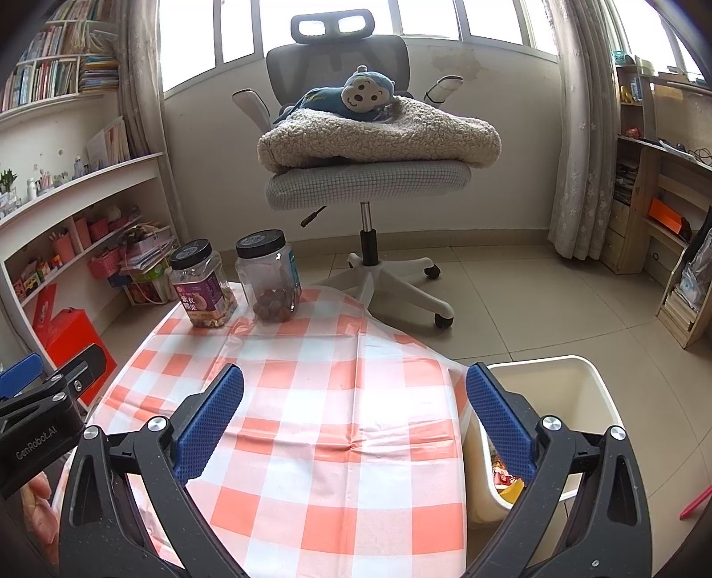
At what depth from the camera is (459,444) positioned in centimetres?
27.6

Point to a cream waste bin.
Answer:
(592,391)

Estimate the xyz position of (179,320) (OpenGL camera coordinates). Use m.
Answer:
(-0.429, -0.073, -0.562)

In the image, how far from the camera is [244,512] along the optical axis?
215mm

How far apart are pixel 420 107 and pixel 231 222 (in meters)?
1.16

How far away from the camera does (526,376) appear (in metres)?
0.36

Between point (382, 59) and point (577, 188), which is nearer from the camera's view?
point (382, 59)

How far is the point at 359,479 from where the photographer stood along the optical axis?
0.832 feet

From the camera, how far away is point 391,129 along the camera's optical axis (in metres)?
0.49

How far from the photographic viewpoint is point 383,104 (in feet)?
1.72

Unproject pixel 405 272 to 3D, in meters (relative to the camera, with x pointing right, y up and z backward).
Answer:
(0.181, 0.069, -1.009)

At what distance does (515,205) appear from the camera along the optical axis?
1.23 m

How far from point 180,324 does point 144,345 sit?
109mm

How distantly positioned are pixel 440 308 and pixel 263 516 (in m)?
0.72

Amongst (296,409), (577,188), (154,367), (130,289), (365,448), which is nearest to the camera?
(365,448)

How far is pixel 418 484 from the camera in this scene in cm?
23.9

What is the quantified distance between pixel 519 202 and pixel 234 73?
5.278 ft

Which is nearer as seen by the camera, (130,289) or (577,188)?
(577,188)
